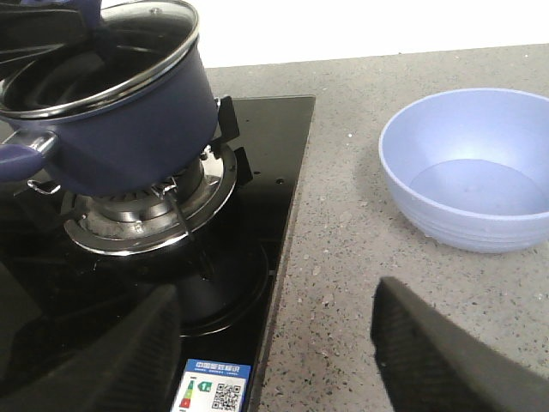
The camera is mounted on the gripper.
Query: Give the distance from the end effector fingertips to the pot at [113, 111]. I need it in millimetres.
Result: The gap is 223 millimetres.
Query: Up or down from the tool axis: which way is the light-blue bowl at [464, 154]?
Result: It's down.
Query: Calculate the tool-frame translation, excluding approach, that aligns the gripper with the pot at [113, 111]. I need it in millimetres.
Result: The gripper should go 110 millimetres left and 25 millimetres up.
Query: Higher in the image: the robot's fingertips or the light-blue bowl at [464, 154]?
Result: The light-blue bowl at [464, 154] is higher in the image.
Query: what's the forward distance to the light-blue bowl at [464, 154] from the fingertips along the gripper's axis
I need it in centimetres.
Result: Around 27.2 centimetres forward.
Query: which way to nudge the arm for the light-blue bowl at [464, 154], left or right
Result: Right, that's it.
